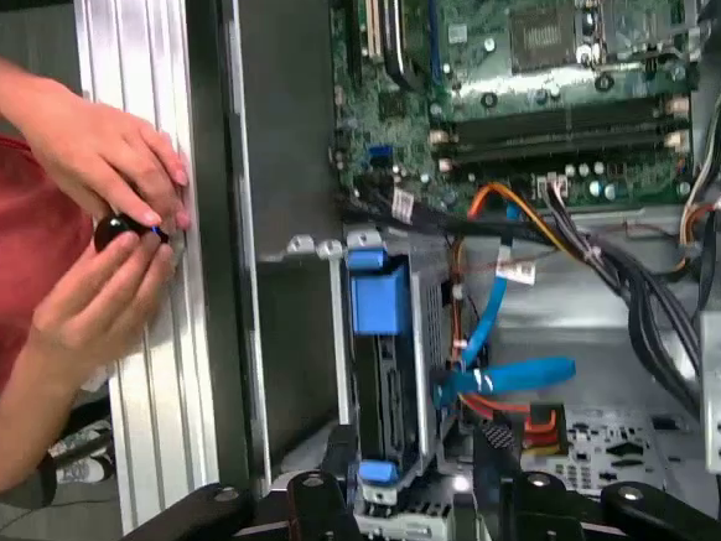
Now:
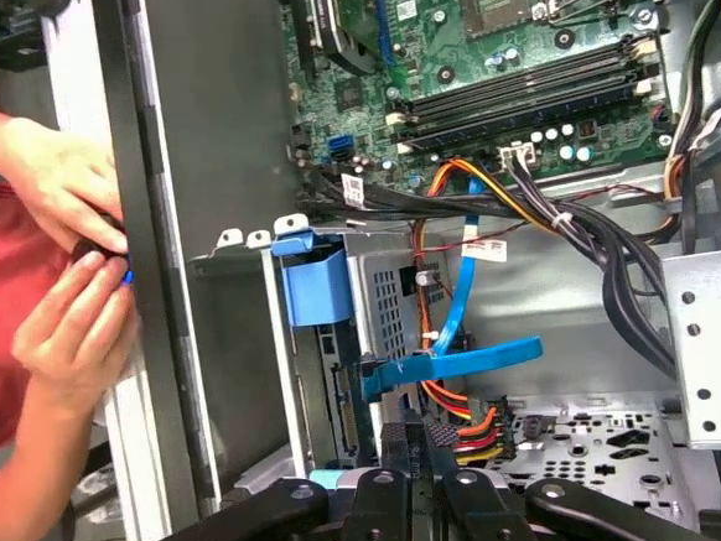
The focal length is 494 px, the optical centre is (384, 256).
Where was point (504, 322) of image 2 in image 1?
[518, 333]
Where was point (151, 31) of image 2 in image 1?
[241, 41]
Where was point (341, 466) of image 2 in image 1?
[387, 459]
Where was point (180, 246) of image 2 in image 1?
[253, 247]
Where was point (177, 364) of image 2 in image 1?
[242, 356]
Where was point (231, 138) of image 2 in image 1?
[288, 141]
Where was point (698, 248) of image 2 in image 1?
[711, 294]
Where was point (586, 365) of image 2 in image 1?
[587, 380]
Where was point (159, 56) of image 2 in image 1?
[245, 65]
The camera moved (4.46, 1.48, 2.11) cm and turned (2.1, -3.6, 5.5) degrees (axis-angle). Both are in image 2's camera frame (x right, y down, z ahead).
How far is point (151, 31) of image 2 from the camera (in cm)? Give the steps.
Same point in image 1: (241, 41)
Lens distortion: small
Without the rotation = (241, 41) rotated by (-2.1, 3.6, -5.5) degrees = (258, 78)
Parallax in x = 258 - 151 = 107 px
Pixels from centre = 258 - 384 = -126 px
Depth = (focal length * move right - pixels from centre * move ahead) / parallax = (494 * 4.46 - (-126) * 2.11) / 107 = (2203.24 - (-265.86)) / 107 = 2469.1 / 107 = 23.1 cm
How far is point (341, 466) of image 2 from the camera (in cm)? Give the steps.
Same point in image 1: (387, 459)
Lens distortion: small
Without the rotation = (387, 459) rotated by (-2.1, 3.6, -5.5) degrees = (439, 479)
Parallax in x = 439 - 341 = 98 px
Pixels from centre = 439 - 384 = 55 px
Depth = (focal length * move right - pixels from centre * move ahead) / parallax = (494 * 4.46 - 55 * 2.11) / 98 = (2203.24 - 116.05) / 98 = 2087.19 / 98 = 21.3 cm
